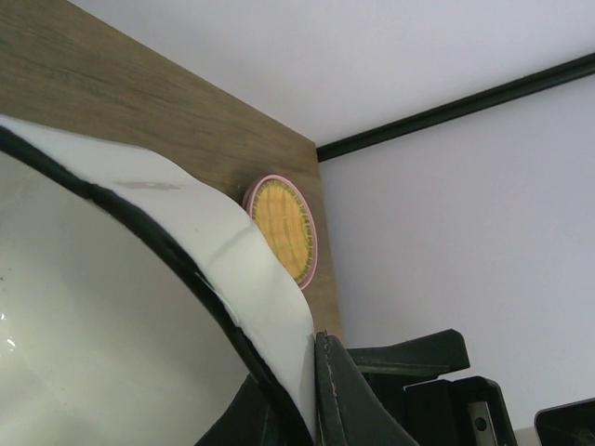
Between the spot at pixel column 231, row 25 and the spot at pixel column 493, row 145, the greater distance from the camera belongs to the spot at pixel column 493, row 145.
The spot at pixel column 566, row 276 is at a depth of 26.0 in.
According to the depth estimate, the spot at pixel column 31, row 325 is 5.1 in from the camera.
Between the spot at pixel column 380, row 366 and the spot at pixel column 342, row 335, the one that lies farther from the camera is the spot at pixel column 342, row 335.
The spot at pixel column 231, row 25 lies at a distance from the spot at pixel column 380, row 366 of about 18.4 in.
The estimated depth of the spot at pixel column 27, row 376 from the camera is 5.3 in.
